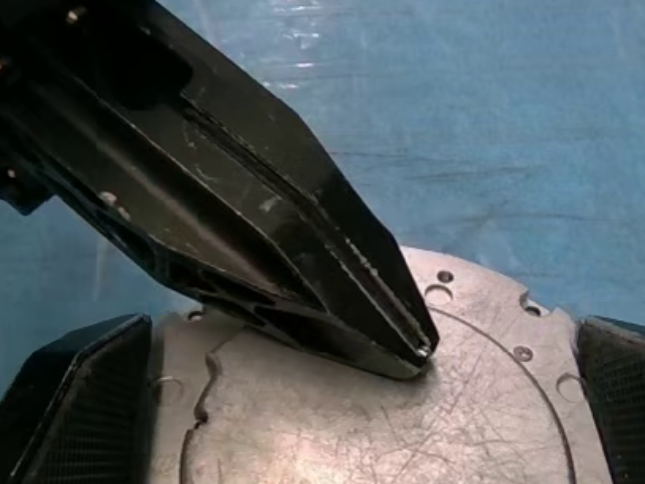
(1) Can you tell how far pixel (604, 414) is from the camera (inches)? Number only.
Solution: 3.5
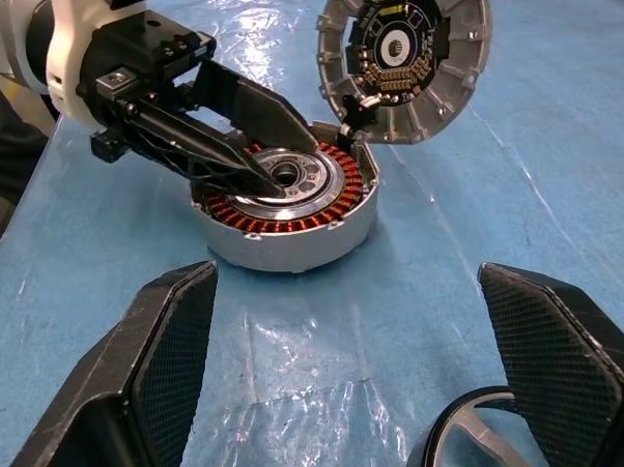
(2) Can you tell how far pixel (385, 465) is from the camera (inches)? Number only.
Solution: 5.3
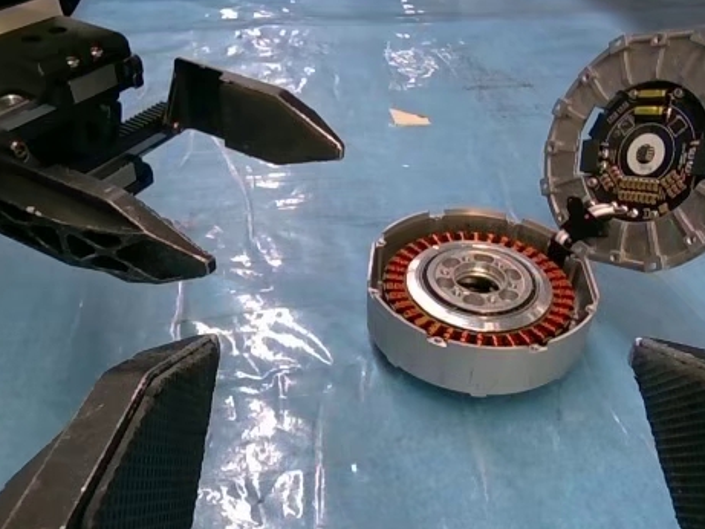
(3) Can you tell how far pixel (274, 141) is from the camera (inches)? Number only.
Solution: 8.7
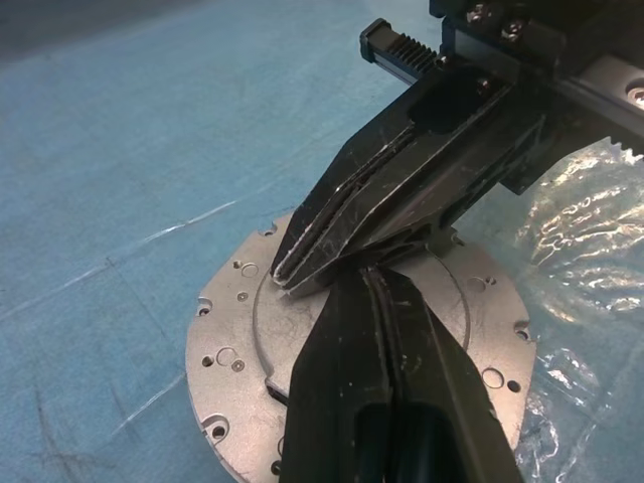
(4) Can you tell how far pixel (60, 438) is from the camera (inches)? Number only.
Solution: 4.9
